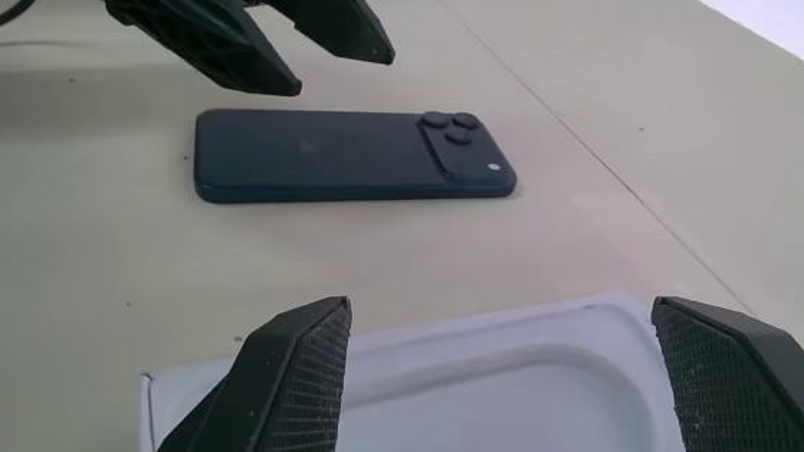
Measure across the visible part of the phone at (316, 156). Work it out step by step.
Actual size: about 16.2 cm
Edge pixels: (194, 156), (504, 156)
Size in pixels = 504 - 194 = 310 px
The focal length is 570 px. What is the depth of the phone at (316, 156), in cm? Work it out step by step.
Depth = focal length * actual size / size in pixels = 570 * 16.2 / 310 = 29.8 cm
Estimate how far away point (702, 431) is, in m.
0.083
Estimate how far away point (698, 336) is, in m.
0.084
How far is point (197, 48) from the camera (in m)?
0.203
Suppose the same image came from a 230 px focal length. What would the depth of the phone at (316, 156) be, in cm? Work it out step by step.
Depth = focal length * actual size / size in pixels = 230 * 16.2 / 310 = 12.0 cm
